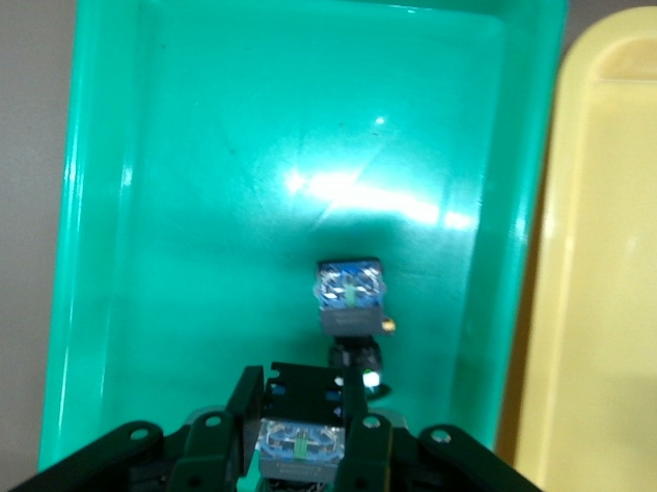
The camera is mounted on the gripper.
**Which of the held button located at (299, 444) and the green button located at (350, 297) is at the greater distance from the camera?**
green button

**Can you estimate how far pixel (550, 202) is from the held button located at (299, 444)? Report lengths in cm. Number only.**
16.1

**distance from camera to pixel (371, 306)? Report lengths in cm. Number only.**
20.6

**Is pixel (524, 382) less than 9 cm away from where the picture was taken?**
no

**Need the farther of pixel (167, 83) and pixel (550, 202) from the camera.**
pixel (167, 83)

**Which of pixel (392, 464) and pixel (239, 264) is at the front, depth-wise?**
pixel (392, 464)

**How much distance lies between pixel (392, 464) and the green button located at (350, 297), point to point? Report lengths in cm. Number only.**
10.7

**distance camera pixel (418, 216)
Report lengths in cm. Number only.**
22.9

